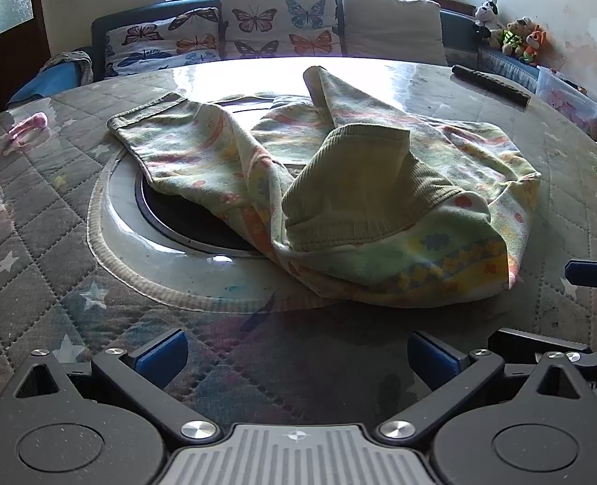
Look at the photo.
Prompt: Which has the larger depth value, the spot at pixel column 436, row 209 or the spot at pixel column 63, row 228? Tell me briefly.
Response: The spot at pixel column 63, row 228, by depth.

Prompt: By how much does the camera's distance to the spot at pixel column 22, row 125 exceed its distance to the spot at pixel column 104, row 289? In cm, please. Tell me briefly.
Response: 15.4 cm, approximately.

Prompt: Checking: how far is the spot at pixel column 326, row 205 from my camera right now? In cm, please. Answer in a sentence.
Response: It's about 16.0 cm away.

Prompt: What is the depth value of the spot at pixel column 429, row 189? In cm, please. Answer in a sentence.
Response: Its depth is about 18.2 cm.

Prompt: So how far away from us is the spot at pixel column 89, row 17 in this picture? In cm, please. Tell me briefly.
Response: Estimated at 135.2 cm.

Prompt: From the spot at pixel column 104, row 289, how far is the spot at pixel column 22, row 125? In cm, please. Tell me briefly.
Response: About 36.6 cm.

